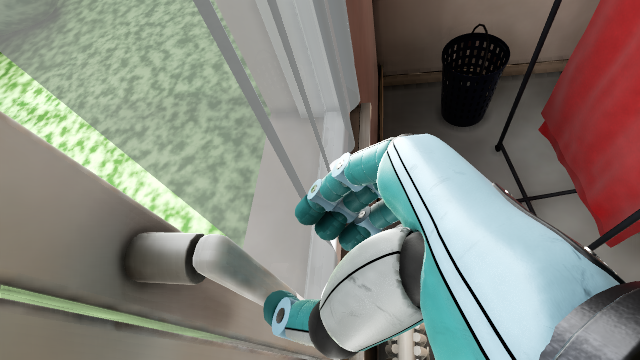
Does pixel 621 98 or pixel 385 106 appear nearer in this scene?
pixel 621 98

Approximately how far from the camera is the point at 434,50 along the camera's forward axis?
6.604 feet

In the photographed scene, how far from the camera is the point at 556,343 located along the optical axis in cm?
6.1

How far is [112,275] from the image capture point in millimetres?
164

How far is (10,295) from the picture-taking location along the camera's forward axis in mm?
151

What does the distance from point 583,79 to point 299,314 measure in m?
1.537

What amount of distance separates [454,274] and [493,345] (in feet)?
0.054

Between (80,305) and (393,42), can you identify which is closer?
(80,305)

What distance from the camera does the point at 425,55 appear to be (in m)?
2.050

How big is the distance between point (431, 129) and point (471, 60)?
0.428 metres

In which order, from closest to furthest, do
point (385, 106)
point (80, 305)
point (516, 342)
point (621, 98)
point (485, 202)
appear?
point (516, 342), point (485, 202), point (80, 305), point (621, 98), point (385, 106)

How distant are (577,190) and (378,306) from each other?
5.719 ft

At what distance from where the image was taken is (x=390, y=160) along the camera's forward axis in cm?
13.0

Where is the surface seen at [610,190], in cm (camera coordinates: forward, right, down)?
(121.5, 104.0, 3.8)

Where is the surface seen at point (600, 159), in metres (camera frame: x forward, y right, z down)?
(1.255, 1.037, -0.076)

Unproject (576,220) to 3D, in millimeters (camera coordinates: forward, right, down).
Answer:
(1608, 1216, 192)

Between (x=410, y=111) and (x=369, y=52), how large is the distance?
2.315 ft

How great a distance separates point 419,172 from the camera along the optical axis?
0.367ft

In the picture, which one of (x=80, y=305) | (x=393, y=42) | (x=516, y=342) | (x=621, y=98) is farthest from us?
(x=393, y=42)

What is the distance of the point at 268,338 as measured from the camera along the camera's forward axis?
35.3 centimetres

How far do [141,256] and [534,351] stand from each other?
166 millimetres

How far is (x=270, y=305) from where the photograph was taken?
16.5cm

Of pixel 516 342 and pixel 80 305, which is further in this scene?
pixel 80 305
